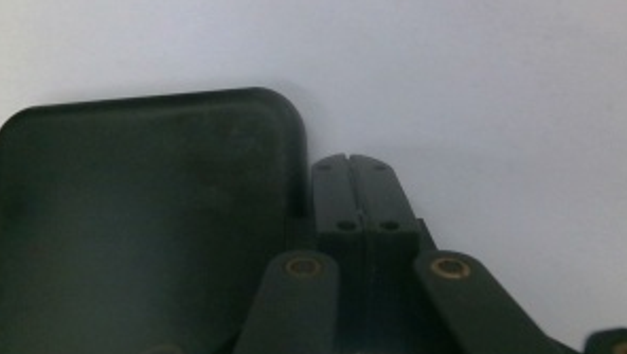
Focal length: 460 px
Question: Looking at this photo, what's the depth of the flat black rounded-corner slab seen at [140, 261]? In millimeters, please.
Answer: 86mm

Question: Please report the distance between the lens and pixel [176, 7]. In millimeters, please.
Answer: 122mm

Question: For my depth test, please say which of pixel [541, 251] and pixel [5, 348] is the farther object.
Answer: Pixel [541, 251]

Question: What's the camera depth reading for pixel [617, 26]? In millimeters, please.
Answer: 115mm

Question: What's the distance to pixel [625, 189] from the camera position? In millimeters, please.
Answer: 110mm

